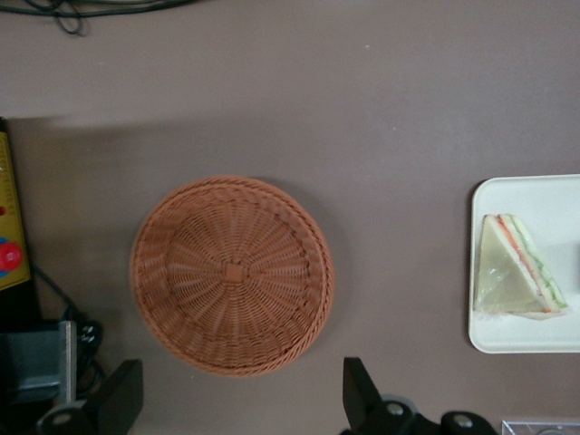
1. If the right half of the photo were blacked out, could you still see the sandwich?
No.
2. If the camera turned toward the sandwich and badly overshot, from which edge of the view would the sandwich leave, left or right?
Left.
